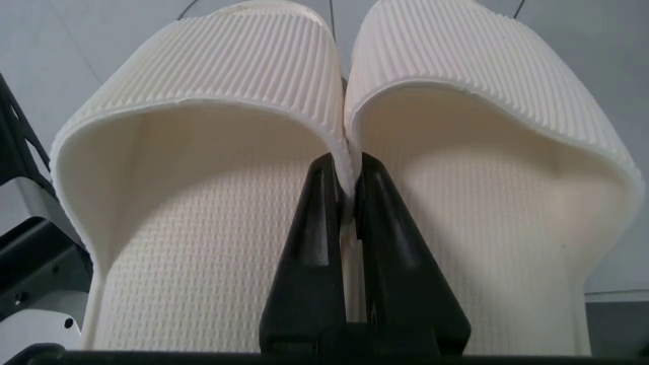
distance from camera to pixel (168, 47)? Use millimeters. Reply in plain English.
Pixel (168, 47) appears at a camera distance of 130 millimeters.
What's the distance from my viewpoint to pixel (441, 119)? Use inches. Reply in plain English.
Seen from the camera, pixel (441, 119) lies at a depth of 5.3 inches.
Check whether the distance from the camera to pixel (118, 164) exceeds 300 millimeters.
nope
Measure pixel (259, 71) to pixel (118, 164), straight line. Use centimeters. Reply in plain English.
A straight line from pixel (259, 71) to pixel (118, 164) would be 6.6 centimeters long.
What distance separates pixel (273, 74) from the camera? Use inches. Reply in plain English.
The depth of pixel (273, 74) is 4.5 inches.
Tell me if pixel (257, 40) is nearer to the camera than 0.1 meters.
nope
